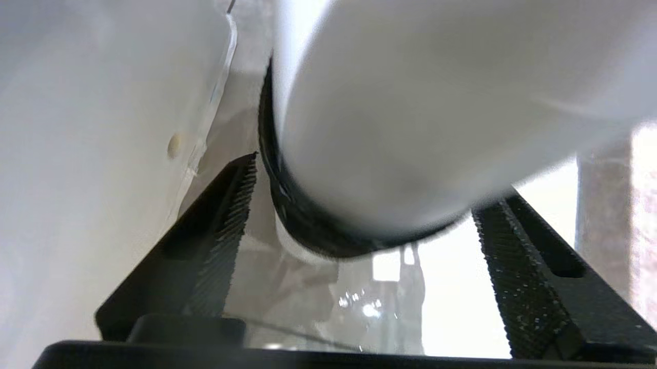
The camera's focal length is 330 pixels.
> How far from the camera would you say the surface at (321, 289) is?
9.5 in
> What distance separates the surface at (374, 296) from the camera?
9.6 in
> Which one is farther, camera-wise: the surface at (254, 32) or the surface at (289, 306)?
the surface at (254, 32)
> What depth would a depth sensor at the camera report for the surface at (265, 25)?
11.3 in
